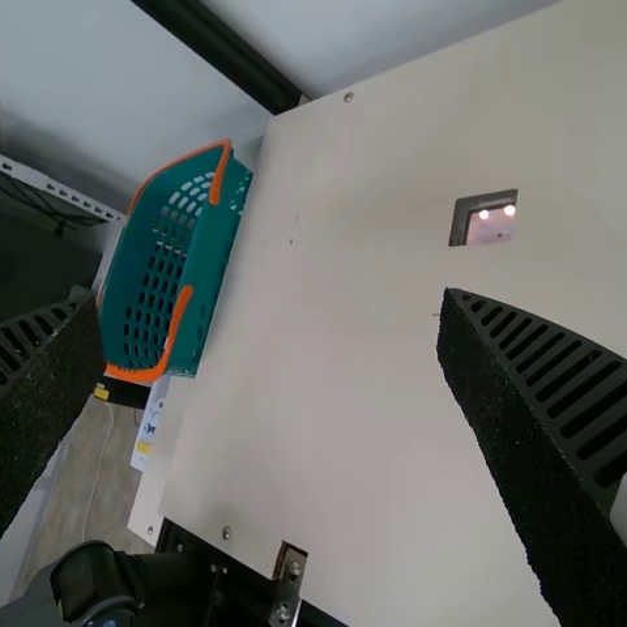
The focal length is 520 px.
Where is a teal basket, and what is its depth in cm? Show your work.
Location: (163, 281)
Edges: (135, 382), (201, 150)
Apparent span = sqrt((201 - 135)^2 + (382 - 150)^2) = 241 px
Real span: about 39.5 cm
Distance from the camera = focal length * real span / apparent span = 520 * 39.5 / 241 = 85.2 cm
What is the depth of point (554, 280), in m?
0.409
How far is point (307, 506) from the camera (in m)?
0.513
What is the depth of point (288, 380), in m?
0.590
